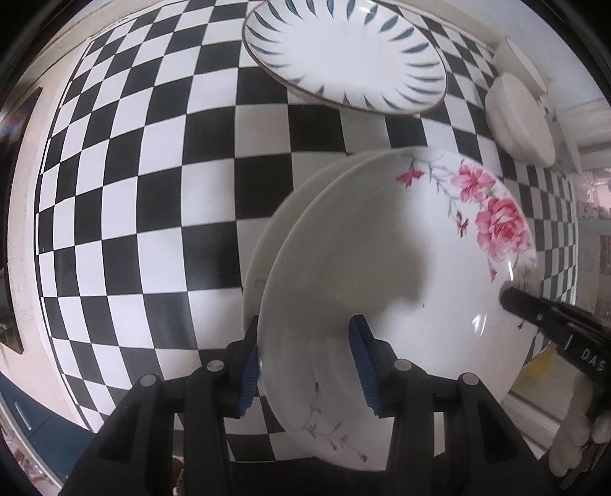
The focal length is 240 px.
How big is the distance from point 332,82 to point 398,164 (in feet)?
0.322

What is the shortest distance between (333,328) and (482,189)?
130mm

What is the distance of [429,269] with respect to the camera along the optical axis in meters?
0.142

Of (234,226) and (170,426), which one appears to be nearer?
(170,426)

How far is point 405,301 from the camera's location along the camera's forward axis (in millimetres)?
144

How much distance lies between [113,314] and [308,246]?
0.158 metres

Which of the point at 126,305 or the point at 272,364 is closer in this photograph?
the point at 272,364

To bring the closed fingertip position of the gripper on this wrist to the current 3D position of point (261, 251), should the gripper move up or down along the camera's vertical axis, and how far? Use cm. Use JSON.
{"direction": "up", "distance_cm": 3.9}

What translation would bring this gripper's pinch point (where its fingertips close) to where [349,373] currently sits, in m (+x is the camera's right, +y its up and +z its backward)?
(0.026, -0.035, -0.001)

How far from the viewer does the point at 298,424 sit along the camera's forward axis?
0.100m

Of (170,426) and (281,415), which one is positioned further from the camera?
(281,415)

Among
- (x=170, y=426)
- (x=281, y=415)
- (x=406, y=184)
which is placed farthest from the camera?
(x=406, y=184)

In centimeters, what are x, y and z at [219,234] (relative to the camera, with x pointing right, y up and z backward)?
(-5.6, 1.7, -14.1)

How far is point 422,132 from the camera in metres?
0.159

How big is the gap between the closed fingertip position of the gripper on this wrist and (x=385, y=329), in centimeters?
5.2

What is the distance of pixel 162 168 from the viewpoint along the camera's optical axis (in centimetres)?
13.2

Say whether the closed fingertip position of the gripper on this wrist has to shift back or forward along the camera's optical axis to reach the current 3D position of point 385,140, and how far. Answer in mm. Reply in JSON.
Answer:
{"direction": "forward", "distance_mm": 23}

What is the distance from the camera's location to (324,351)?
0.414ft

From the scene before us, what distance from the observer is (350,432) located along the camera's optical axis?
0.371 ft

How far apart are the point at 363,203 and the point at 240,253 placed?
0.264 feet

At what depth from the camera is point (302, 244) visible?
0.106m

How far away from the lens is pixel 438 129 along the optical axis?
0.161 m

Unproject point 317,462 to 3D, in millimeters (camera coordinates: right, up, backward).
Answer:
(10, -195, -164)

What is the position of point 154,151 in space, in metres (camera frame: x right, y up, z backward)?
(-0.110, 0.079, -0.129)

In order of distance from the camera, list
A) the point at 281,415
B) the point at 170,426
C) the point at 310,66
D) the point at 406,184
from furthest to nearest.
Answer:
the point at 310,66 → the point at 406,184 → the point at 281,415 → the point at 170,426
